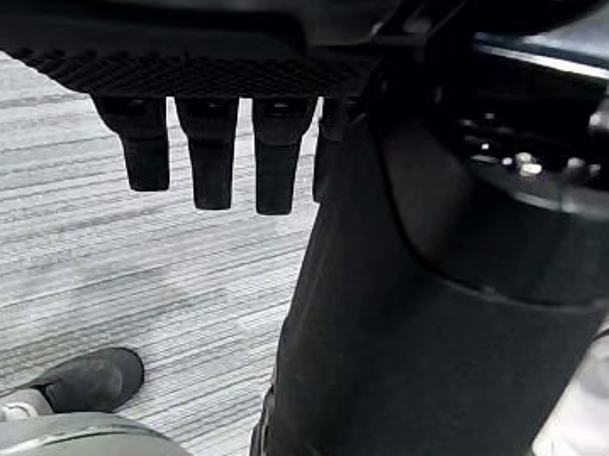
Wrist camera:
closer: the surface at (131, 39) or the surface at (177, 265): the surface at (131, 39)
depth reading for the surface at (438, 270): 6.0 centimetres
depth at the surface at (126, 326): 54.6 centimetres
